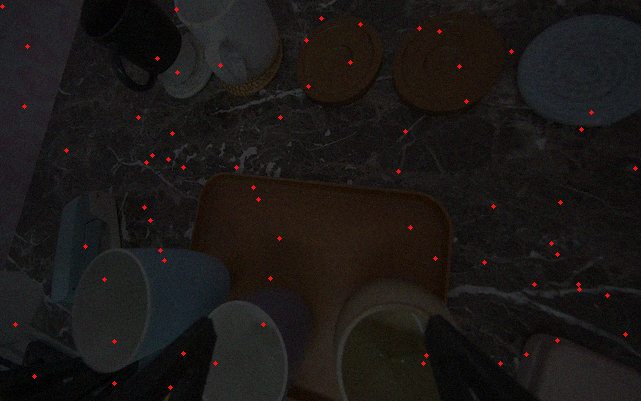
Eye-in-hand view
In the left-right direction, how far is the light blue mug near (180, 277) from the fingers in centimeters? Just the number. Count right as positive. -11.5
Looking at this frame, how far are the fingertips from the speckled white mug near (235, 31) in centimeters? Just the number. 28.0
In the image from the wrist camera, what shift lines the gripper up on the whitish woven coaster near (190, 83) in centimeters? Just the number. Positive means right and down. (-19.6, -8.3)
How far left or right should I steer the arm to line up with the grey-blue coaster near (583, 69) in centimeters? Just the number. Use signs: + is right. +25.2
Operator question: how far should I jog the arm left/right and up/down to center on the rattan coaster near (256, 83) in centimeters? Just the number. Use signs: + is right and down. (-8.4, -8.3)
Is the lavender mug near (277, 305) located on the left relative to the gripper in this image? Yes
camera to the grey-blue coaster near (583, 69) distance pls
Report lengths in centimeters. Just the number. 21.2
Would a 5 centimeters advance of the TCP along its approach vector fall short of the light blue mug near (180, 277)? Yes
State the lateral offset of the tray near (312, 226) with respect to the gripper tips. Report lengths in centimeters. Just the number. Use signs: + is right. -0.4
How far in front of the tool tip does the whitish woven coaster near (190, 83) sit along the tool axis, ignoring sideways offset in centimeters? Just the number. 33.3
